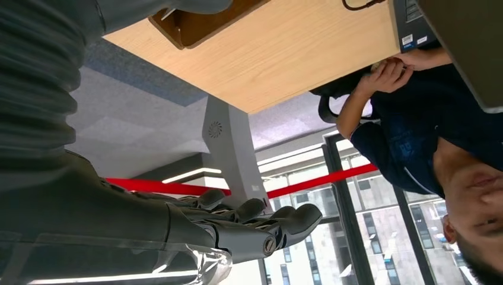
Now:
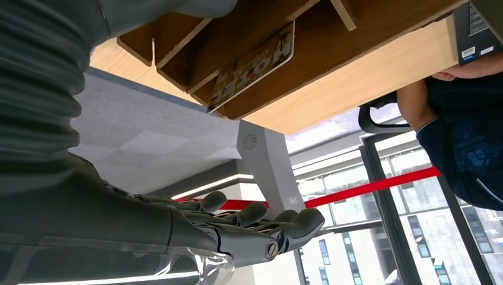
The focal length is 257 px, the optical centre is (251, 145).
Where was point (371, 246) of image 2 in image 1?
[329, 244]
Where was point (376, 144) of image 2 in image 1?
[338, 143]
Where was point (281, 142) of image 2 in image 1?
[246, 132]
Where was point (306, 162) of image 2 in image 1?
[272, 158]
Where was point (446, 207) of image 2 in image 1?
[397, 205]
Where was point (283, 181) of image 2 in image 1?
[246, 170]
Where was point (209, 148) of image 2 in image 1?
[174, 139]
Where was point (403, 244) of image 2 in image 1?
[358, 241]
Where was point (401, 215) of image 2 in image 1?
[357, 211]
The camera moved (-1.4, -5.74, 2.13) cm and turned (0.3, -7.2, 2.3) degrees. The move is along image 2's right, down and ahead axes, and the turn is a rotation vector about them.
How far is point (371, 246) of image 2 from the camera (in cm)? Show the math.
Match in image 1: (329, 244)
Lens distortion: small
Without the rotation = (329, 244) rotated by (-0.3, 7.2, -2.3) degrees = (370, 246)
Disparity in x = 370 - 371 = -1 px, too small to triangulate
Estimated depth ≈ 401.5 cm
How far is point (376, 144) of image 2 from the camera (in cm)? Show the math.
Match in image 1: (338, 143)
Lens distortion: small
Without the rotation = (338, 143) rotated by (-0.3, 7.2, -2.3) degrees = (376, 140)
Disparity in y = 140 - 144 = -4 px, too small to triangulate
Estimated depth ≈ 389.8 cm
